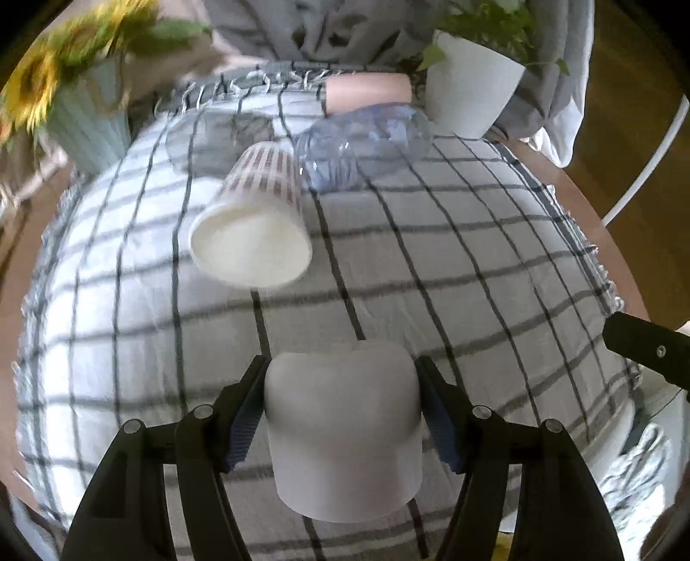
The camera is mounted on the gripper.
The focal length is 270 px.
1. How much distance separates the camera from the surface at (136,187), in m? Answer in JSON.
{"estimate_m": 0.216}
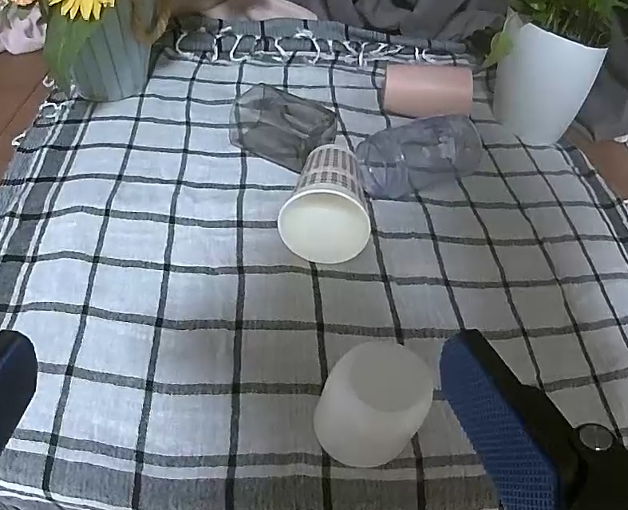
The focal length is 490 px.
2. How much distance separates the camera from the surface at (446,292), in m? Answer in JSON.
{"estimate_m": 0.409}
